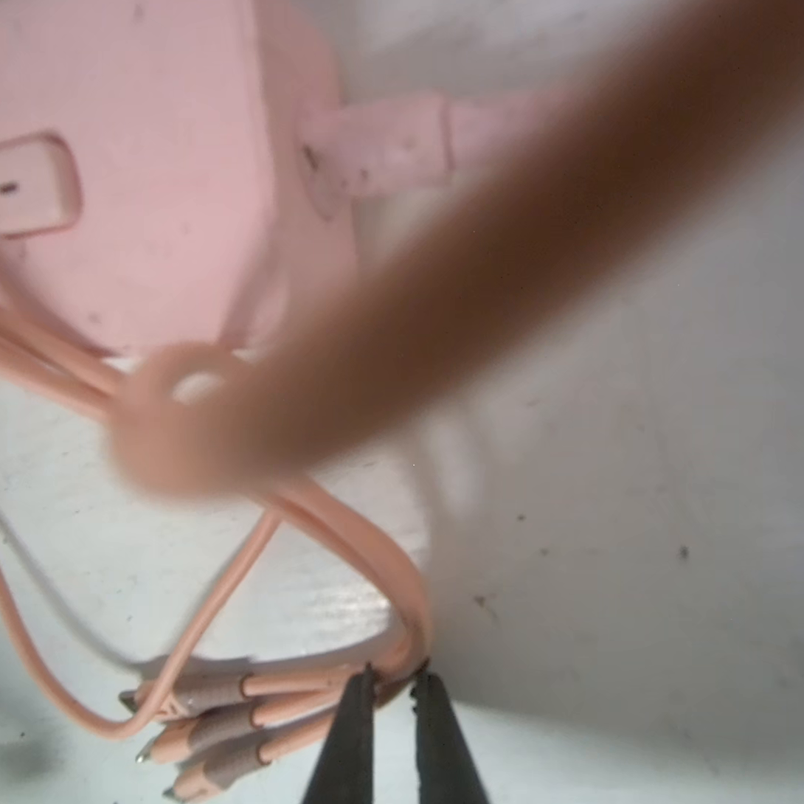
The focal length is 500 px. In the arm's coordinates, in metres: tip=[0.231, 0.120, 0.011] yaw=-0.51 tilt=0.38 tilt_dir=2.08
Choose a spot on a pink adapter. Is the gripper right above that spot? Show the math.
Pink adapter: at (116, 147)
Going straight down, the gripper lands at: (407, 670)
Gap right in the image ≈ -0.030 m
Gap up in the image ≈ 0.089 m
Image right, in the arm's axes = (cos(yaw), sin(yaw)) = (cos(-0.51), sin(-0.51)) = (0.873, -0.488)
Image up, in the arm's axes = (-sin(yaw), cos(yaw)) = (0.488, 0.873)
Move = gap right × image right + gap up × image up = -0.030 × (0.873, -0.488) + 0.089 × (0.488, 0.873) = (0.017, 0.092) m
Target = tip + move = (0.231, 0.120) + (0.017, 0.092) = (0.248, 0.212) m
Length of the move = √(0.017² + 0.092²) = 0.094 m
Lined up (within 0.02 m)? 0.094 ≥ 0.02, so no
